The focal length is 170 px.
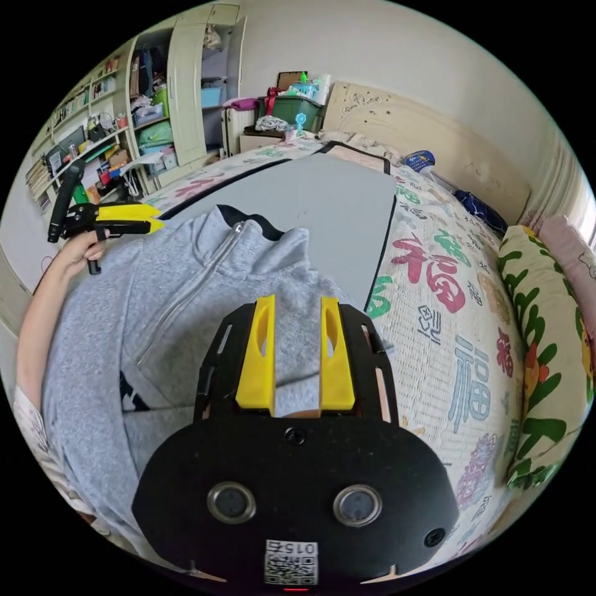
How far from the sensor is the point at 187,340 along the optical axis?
277 mm

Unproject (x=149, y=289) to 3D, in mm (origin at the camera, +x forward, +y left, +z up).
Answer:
(320, 352, 28)

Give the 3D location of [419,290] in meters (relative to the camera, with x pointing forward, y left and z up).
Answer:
(0.402, -0.327, 0.030)

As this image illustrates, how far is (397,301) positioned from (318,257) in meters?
0.220

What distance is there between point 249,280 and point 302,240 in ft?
0.521

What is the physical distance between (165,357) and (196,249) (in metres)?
0.277

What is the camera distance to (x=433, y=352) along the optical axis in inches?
12.29

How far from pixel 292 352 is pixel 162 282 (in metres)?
0.339

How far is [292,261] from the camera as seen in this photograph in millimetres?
386

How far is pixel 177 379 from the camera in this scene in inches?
9.46

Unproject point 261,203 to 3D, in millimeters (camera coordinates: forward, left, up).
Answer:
(535, 127, 334)

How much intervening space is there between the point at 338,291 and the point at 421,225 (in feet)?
2.021

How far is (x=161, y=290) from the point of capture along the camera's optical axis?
324 mm

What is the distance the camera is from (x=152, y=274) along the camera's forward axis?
1.127ft

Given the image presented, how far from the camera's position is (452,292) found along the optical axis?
1.364ft

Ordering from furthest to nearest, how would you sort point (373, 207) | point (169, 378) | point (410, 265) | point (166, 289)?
point (373, 207) > point (410, 265) > point (166, 289) > point (169, 378)

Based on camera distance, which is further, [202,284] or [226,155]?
[226,155]

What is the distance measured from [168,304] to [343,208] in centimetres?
61.7

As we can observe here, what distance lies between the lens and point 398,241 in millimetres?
506

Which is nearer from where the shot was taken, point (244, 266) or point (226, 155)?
point (244, 266)

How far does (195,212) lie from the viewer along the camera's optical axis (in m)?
0.484

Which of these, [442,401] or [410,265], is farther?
[410,265]

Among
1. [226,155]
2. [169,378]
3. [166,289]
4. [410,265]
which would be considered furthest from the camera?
[226,155]
